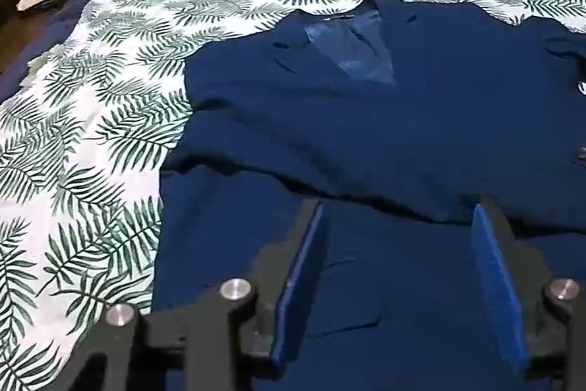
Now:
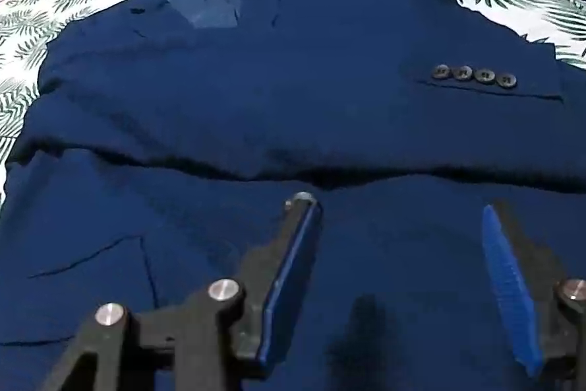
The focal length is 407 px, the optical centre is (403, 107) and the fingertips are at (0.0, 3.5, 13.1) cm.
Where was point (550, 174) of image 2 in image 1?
out of view
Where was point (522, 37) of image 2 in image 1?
out of view
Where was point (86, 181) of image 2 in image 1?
[270, 203]
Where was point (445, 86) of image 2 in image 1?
[585, 166]
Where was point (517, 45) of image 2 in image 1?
out of view
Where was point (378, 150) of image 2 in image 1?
[534, 208]
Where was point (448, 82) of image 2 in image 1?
out of view
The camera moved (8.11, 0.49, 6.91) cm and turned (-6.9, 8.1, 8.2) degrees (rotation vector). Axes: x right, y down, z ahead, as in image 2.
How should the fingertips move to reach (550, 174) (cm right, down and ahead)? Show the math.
Match in image 1: out of view, so can't triangulate
Estimated depth: about 20.3 cm
Right of the camera: about 7.8 cm
Down from the camera: about 3.5 cm
From the fingertips = (right, down, depth) - fingertips = (7.8, 3.5, 20.3) - (0.0, 3.5, 13.1) = (7.8, 0.0, 7.2) cm
Is that point where the fingertips would close? no
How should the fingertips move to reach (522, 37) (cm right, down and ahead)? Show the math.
Match in image 1: out of view, so can't triangulate
Estimated depth: about 32.4 cm
Right of the camera: about 9.8 cm
Down from the camera: about -5.8 cm
From the fingertips = (right, down, depth) - fingertips = (9.8, -5.8, 32.4) - (0.0, 3.5, 13.1) = (9.8, -9.3, 19.3) cm
Is that point where the fingertips would close? no
